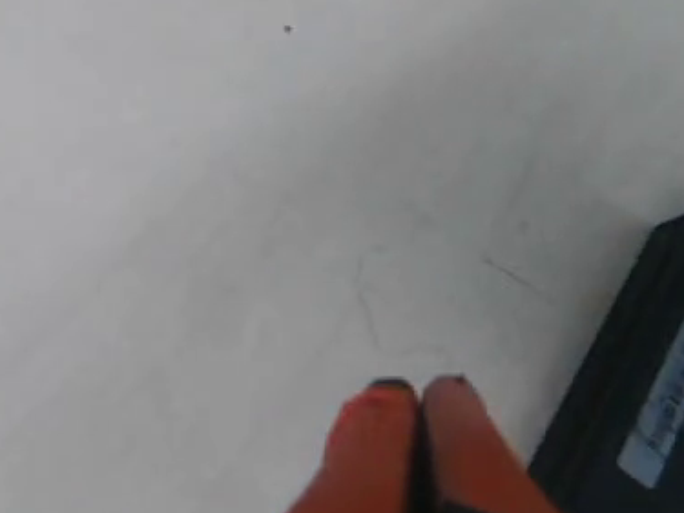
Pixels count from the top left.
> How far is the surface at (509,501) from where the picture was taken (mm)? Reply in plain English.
The z-distance from the camera to the surface at (509,501) is 86 millimeters.
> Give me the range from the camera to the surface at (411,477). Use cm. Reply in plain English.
The z-distance from the camera to the surface at (411,477) is 9.6 centimeters.
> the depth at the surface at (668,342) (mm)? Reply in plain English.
The distance between the lens and the surface at (668,342) is 184 millimeters.
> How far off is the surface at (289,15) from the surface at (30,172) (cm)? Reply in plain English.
The surface at (30,172) and the surface at (289,15) are 6.6 centimeters apart.
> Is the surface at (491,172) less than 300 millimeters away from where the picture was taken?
Yes
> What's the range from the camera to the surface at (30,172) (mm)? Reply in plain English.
From where the picture was taken, the surface at (30,172) is about 185 millimeters away.
